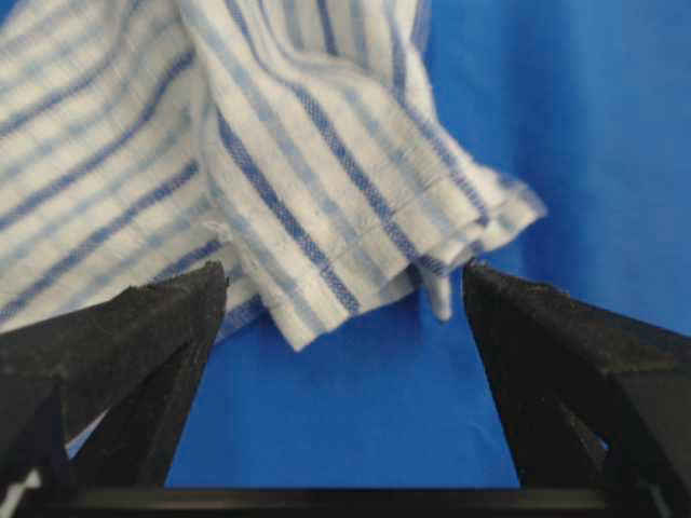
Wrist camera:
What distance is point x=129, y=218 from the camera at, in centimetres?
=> Roughly 25.8 centimetres from the viewpoint.
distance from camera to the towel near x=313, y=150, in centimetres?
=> Somewhere near 23.3 centimetres.
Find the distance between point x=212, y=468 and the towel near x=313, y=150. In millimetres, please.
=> About 120 millimetres, straight-line.
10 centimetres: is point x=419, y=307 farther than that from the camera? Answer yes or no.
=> yes
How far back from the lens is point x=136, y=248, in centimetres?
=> Looks like 25.7 centimetres.
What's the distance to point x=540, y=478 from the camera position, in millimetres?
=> Looks like 121 millimetres.
